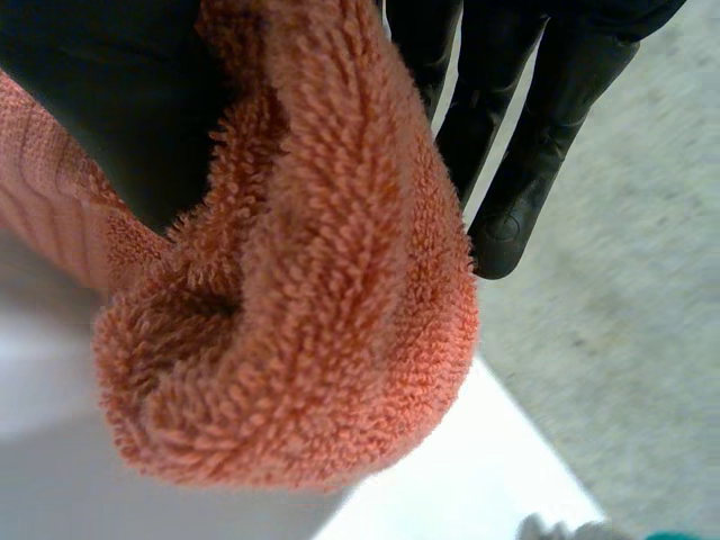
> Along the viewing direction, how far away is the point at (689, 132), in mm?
Somewhere near 483 mm.
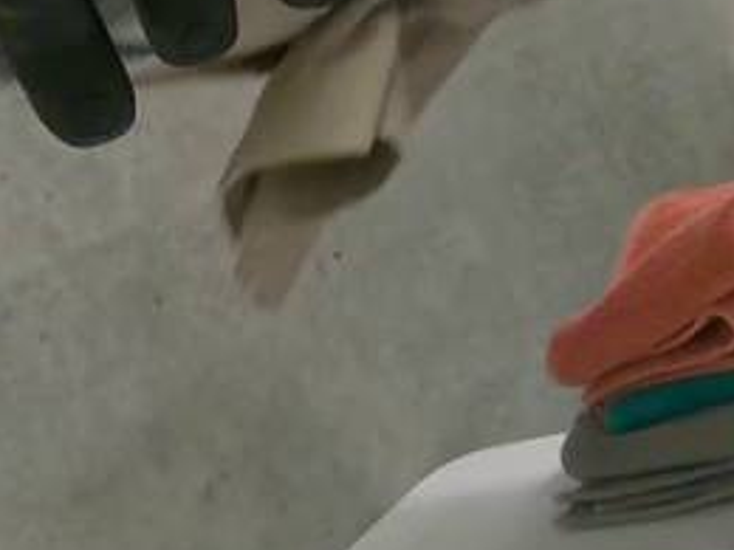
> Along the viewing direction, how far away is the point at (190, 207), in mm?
Somewhere near 888 mm.
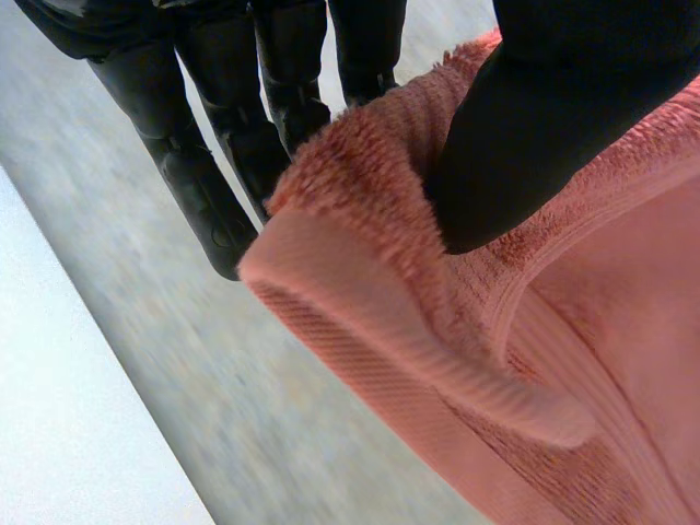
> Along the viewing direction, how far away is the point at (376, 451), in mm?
Somewhere near 509 mm.
